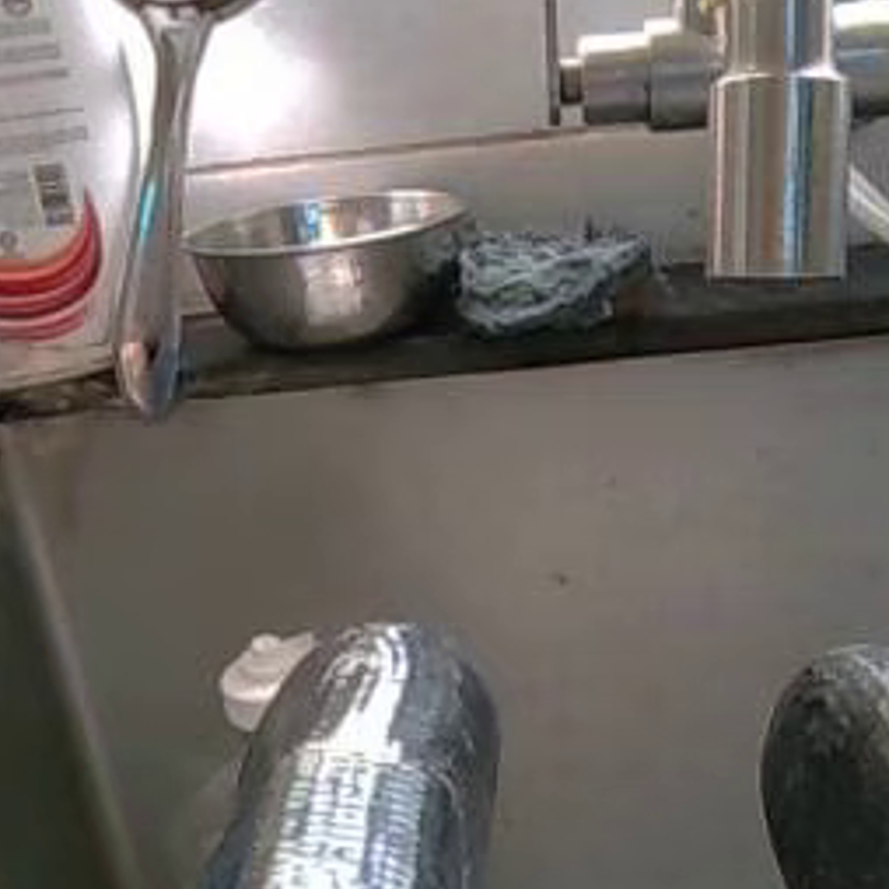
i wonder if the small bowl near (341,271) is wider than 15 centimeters No.
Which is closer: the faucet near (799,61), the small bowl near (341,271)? Between the faucet near (799,61) and the small bowl near (341,271), the lens is nearest to the faucet.
